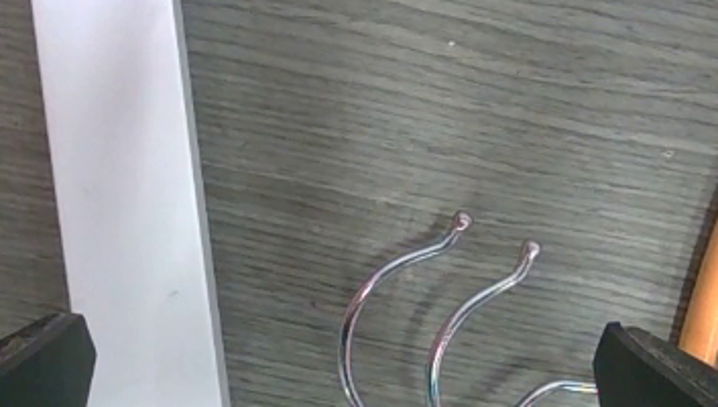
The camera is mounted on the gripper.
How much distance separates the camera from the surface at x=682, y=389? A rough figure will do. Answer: ~110 mm
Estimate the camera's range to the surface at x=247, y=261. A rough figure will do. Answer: ~204 mm
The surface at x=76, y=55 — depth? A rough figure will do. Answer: ~181 mm
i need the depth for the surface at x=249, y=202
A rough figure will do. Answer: ~204 mm
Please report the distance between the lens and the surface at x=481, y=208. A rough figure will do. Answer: ~208 mm
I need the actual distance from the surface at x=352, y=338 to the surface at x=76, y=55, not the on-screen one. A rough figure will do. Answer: ~88 mm
